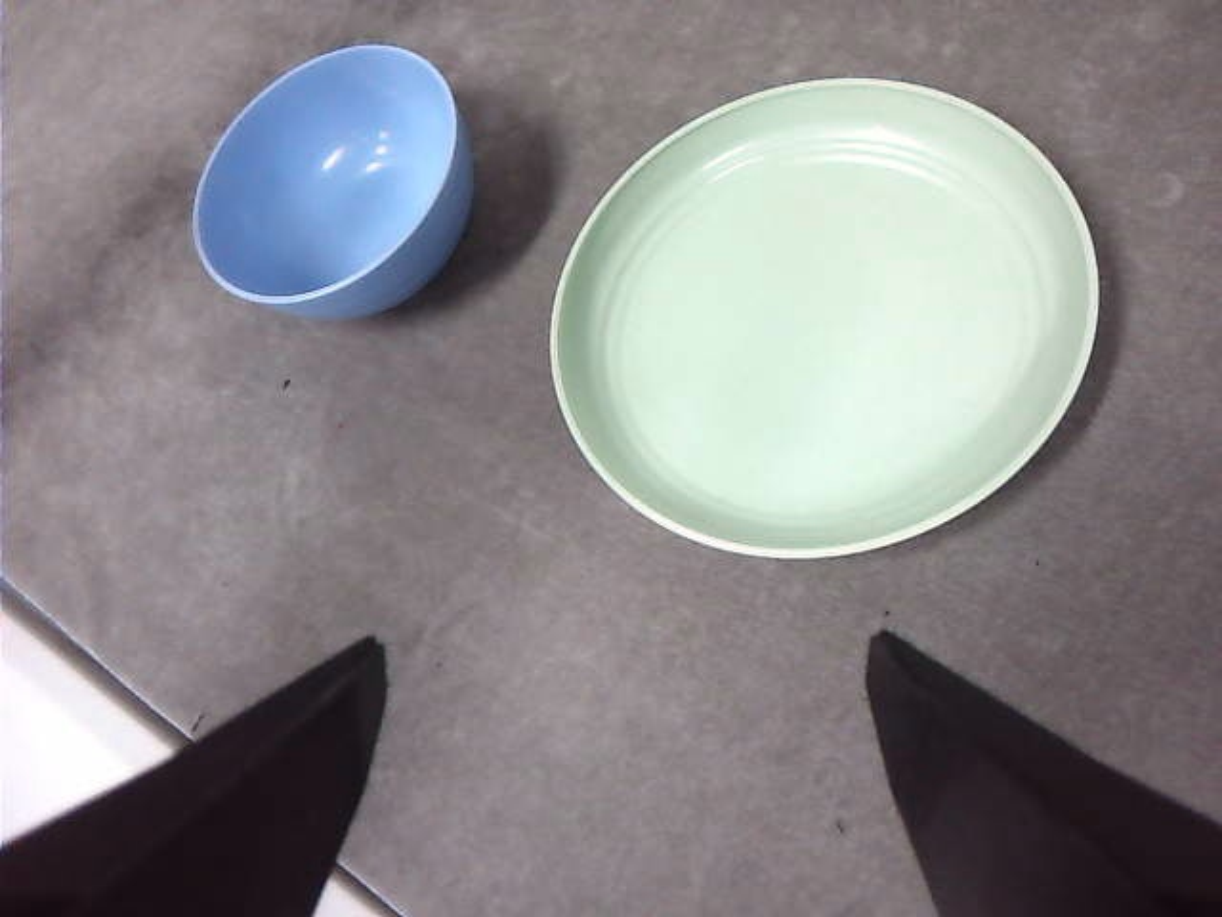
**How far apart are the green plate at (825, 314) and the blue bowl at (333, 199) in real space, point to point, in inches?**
10.0 in

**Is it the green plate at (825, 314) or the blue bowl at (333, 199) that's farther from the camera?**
the blue bowl

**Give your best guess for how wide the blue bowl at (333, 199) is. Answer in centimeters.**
13.0 cm

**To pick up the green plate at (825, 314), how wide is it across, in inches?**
7.8 in

